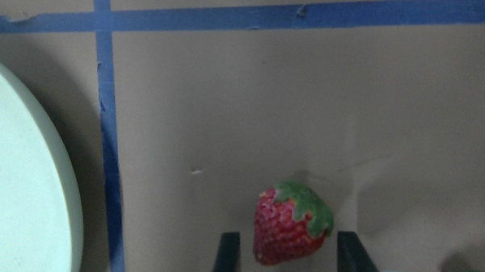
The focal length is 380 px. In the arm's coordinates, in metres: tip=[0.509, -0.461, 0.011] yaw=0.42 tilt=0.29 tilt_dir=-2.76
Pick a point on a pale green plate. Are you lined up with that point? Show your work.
Pale green plate: pixel (40, 202)
Going straight down, the gripper lands at: (288, 254)
Gap right in the picture ≈ -0.138 m
Gap up in the picture ≈ 0.011 m
Picture right, in the arm's axes = (cos(yaw), sin(yaw)) = (cos(0.42), sin(0.42)) = (0.913, 0.408)
Picture up, in the arm's axes = (-sin(yaw), cos(yaw)) = (-0.408, 0.913)
Move = gap right × picture right + gap up × picture up = -0.138 × (0.913, 0.408) + 0.011 × (-0.408, 0.913) = (-0.130, -0.046) m
Target = tip + move = (0.509, -0.461) + (-0.130, -0.046) = (0.379, -0.507) m
Distance to move = √((-0.130)² + (-0.046)²) = 0.138 m
Lined up (within 0.02 m)? 0.138 ≥ 0.02, so no
